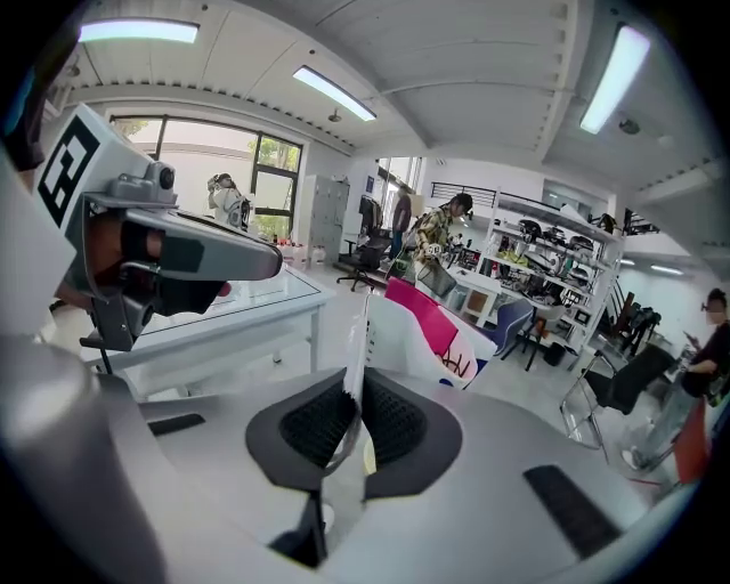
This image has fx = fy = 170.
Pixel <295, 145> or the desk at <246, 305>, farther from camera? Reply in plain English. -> Pixel <295, 145>, I'd say.
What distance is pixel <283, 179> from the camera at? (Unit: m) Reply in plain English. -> Looks like 3.09 meters.
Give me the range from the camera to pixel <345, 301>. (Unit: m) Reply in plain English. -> Pixel <345, 301> sits about 2.39 meters away.
